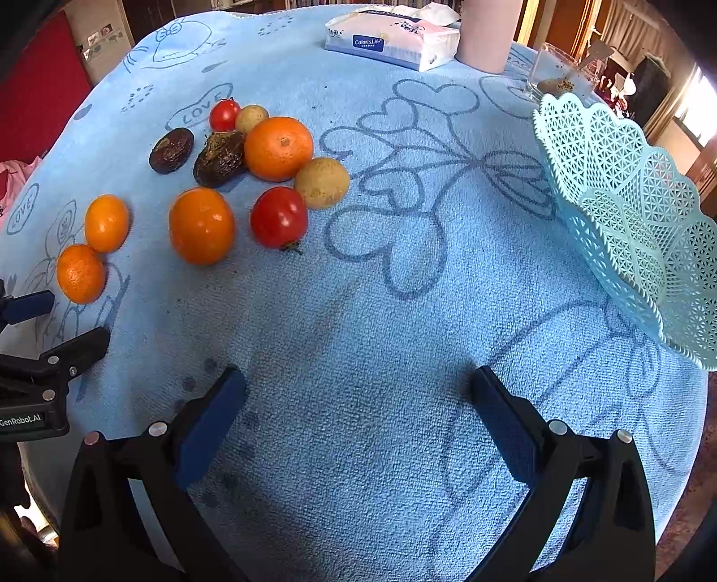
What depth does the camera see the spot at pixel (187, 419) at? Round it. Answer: 3 in.
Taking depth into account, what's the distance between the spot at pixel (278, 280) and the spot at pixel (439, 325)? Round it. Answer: 3 in.
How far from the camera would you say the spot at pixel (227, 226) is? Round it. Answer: 4 in.
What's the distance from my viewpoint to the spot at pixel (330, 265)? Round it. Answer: 5 in.
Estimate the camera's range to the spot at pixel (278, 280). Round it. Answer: 5 in.
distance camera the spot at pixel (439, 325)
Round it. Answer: 4 in.
